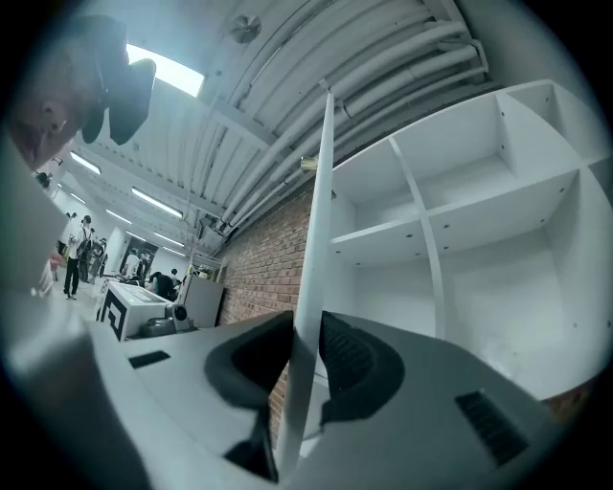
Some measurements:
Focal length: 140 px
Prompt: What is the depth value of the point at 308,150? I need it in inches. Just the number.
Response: 39.4

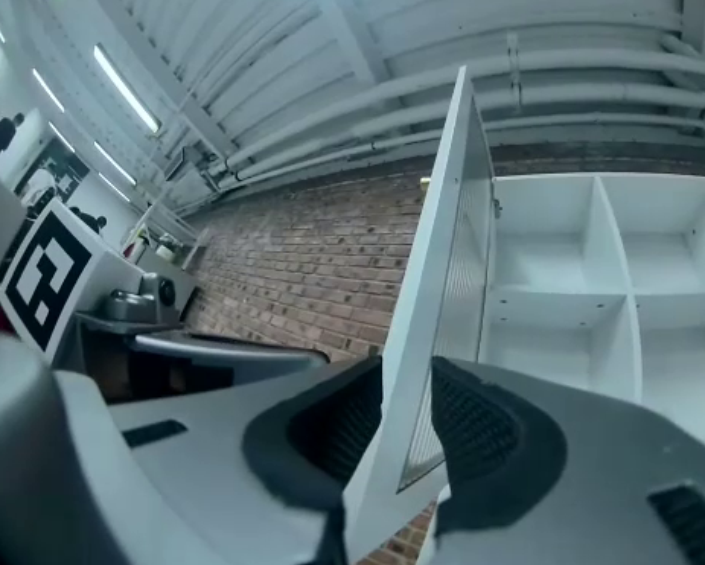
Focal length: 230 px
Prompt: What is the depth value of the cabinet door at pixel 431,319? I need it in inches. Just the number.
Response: 6.2

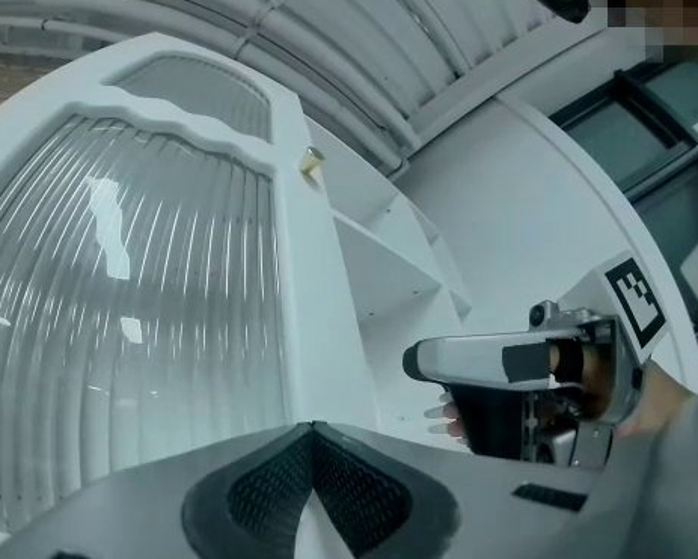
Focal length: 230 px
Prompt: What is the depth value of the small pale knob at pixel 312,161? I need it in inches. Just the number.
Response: 8.0

